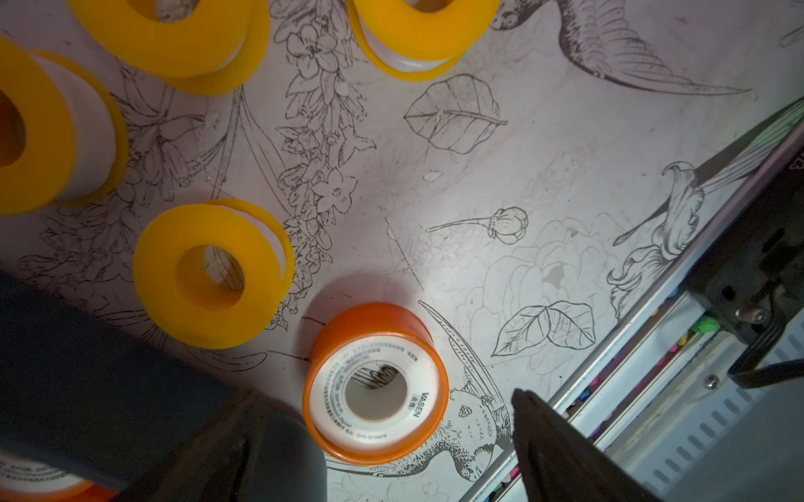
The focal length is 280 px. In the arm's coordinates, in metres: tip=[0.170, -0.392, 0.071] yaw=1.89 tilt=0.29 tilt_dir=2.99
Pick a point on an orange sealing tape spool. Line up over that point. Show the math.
Orange sealing tape spool: pixel (375, 398)
Where the gripper would land: (380, 347)
Error right in the image ~ -0.002 m
Error up in the image ~ -0.040 m
Image right, in the arm's axes = (cos(yaw), sin(yaw)) = (cos(1.89), sin(1.89)) = (-0.314, 0.949)
Image up, in the arm's axes = (-sin(yaw), cos(yaw)) = (-0.949, -0.314)
Move = error right * image right + error up * image up = -0.002 * (-0.314, 0.949) + (-0.040) * (-0.949, -0.314) = (0.039, 0.011) m
New position = tip + move = (0.170, -0.392) + (0.039, 0.011) = (0.209, -0.381) m
Distance to move = sqrt(0.039**2 + 0.011**2) = 0.041 m
Lined up before moving (within 0.02 m)? 0.041 >= 0.02, so no
